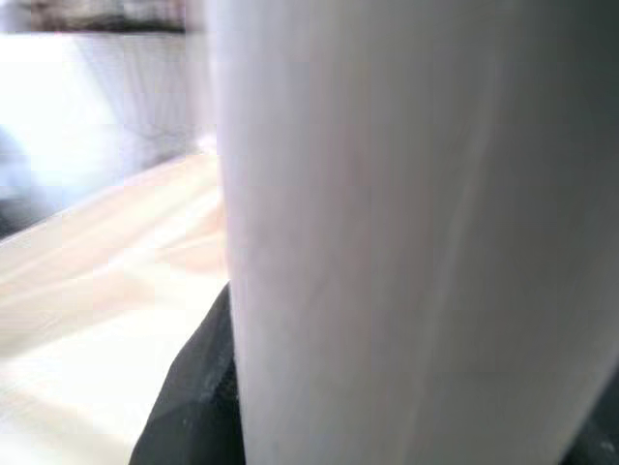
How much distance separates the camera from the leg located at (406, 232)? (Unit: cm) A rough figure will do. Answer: 5 cm
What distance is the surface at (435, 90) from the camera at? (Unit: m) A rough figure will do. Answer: 0.04 m
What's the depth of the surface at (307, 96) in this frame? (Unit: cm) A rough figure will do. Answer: 5 cm
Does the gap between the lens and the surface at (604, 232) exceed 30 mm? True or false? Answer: true
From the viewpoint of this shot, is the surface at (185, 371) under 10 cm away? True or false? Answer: true
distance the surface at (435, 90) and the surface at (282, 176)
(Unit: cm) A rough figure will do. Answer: 2 cm
